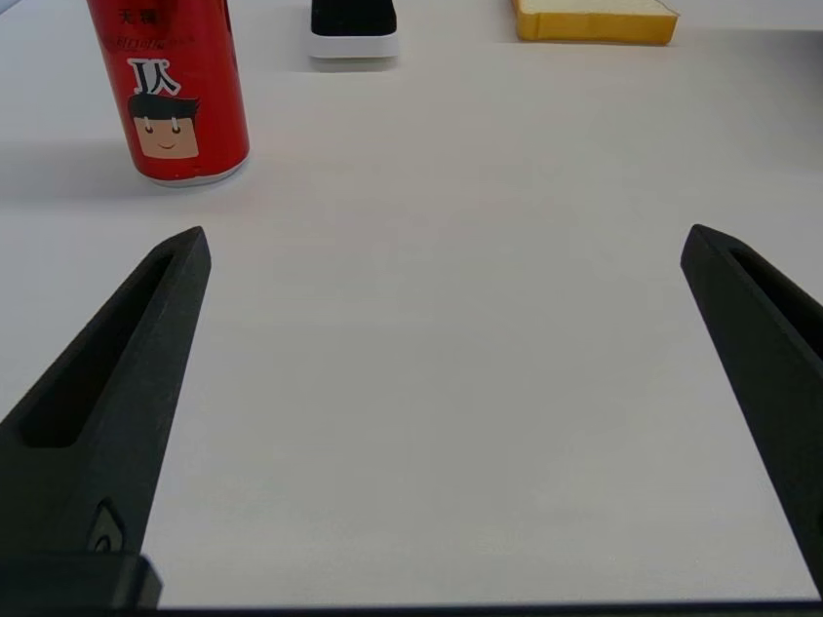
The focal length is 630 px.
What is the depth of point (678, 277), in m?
0.277
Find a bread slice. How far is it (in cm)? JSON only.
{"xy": [583, 2], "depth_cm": 48.0}
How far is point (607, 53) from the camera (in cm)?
46.3
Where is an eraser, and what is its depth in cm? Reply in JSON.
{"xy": [352, 7], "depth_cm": 47.1}
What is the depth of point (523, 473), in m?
0.207
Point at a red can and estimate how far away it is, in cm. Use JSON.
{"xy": [169, 52], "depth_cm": 27.2}
